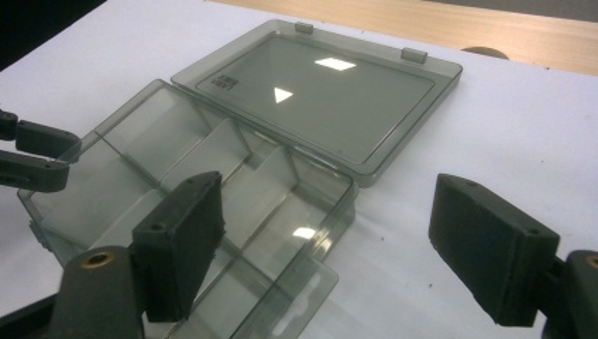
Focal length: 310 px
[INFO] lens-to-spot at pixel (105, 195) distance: 20.9 cm.
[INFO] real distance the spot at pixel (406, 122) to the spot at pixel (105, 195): 21.8 cm.
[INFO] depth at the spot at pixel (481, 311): 14.9 cm.
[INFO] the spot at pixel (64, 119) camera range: 32.5 cm.
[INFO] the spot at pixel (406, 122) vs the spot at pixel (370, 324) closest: The spot at pixel (370, 324).
